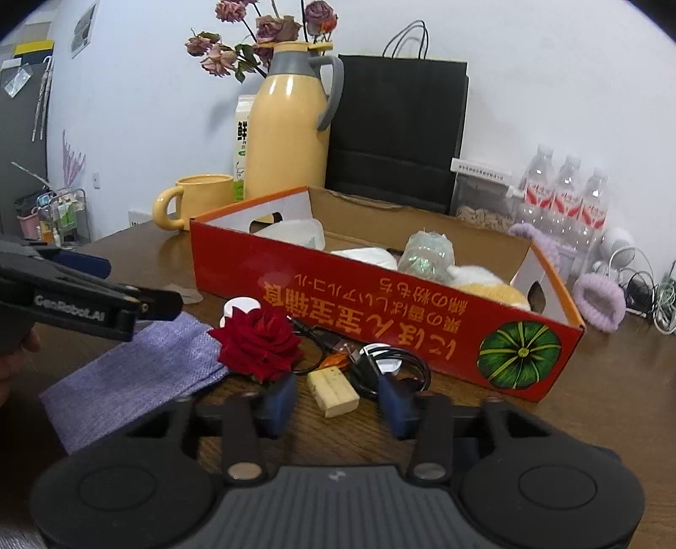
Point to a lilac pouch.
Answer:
(140, 372)

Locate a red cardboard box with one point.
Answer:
(338, 287)

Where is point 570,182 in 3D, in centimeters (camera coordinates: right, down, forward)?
(44.8, -23.6, 45.0)

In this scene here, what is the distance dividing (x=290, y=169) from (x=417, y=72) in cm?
29.0

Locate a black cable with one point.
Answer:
(393, 368)

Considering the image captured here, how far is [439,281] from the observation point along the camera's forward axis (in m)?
0.312

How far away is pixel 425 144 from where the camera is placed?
0.475m

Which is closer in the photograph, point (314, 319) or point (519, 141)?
point (314, 319)

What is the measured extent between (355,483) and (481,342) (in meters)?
0.172

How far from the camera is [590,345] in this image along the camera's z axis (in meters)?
0.283

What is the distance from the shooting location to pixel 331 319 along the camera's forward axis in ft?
0.782

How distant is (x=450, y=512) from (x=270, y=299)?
0.747 feet

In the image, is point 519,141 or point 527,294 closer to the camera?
point 527,294

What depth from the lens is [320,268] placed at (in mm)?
220

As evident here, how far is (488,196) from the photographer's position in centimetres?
45.2

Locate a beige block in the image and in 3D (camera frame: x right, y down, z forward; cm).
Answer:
(333, 392), at (-0.3, 5.2, 18.3)

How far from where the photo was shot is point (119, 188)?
3.566 feet

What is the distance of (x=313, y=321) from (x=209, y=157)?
2.694 ft

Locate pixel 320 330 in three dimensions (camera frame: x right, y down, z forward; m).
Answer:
(-0.015, 0.020, 0.250)

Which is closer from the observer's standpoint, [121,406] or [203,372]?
[121,406]

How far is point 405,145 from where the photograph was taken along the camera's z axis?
1.624 ft
